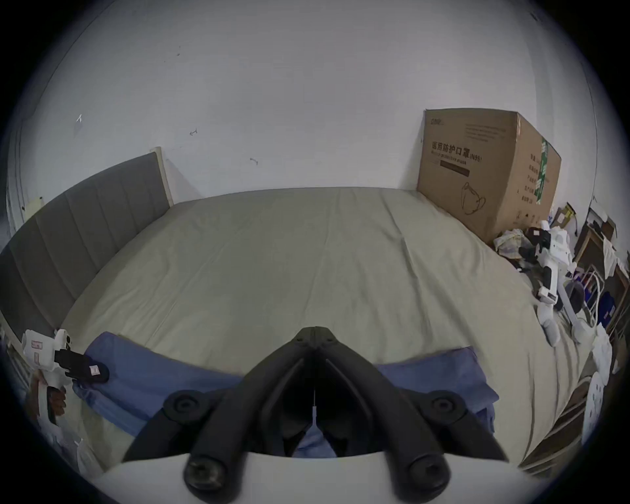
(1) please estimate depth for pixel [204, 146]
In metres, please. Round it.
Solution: Approx. 0.78 m
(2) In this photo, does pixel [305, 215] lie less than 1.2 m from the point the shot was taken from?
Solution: Yes
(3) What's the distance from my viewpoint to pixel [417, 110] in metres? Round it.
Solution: Approx. 0.72 m
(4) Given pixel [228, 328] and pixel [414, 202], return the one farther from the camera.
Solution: Pixel [414, 202]
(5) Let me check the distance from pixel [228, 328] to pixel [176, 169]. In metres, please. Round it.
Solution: Approx. 1.06 m
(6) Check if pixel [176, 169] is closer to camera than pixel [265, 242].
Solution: No
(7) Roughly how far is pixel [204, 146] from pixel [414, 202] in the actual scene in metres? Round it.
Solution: Approx. 1.11 m
